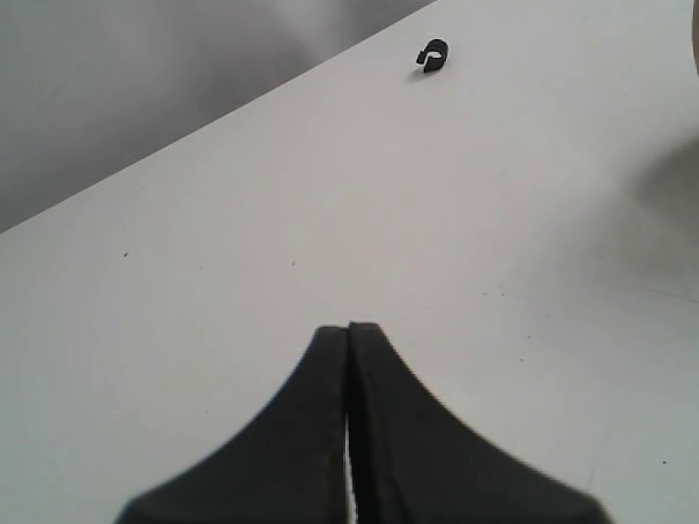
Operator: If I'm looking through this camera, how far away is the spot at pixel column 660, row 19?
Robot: Close to 43.1 cm.
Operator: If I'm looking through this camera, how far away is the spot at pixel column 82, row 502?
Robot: Close to 34.3 cm.
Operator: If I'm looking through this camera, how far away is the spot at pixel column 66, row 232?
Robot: Close to 57.8 cm.
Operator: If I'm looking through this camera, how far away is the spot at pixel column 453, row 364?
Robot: Close to 29.8 cm.
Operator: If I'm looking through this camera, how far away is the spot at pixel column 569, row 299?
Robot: Close to 29.4 cm.
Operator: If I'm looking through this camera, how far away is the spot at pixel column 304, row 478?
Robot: Close to 6.3 cm.
